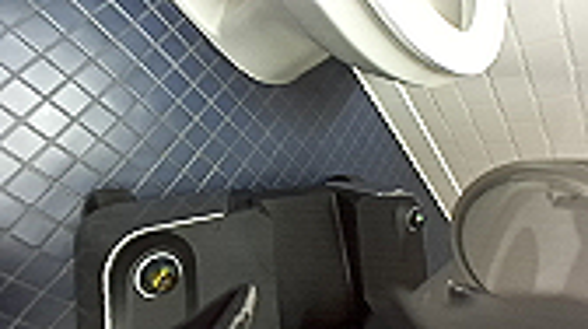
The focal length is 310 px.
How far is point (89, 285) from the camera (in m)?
0.399
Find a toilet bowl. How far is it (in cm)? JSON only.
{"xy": [418, 40], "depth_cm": 38.9}
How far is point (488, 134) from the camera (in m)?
0.940
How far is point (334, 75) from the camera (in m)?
0.960
